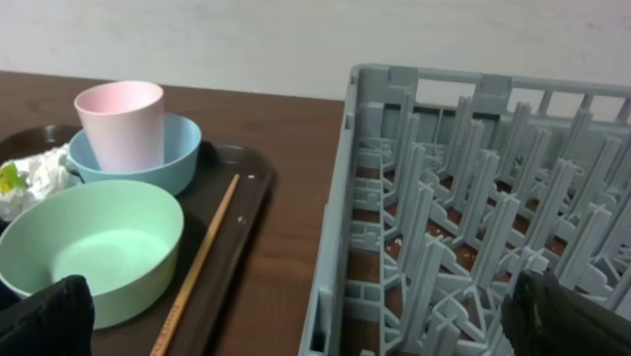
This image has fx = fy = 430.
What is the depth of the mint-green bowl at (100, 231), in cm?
31.1
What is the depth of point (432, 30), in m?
0.54
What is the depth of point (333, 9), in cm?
55.3
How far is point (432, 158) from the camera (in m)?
0.44
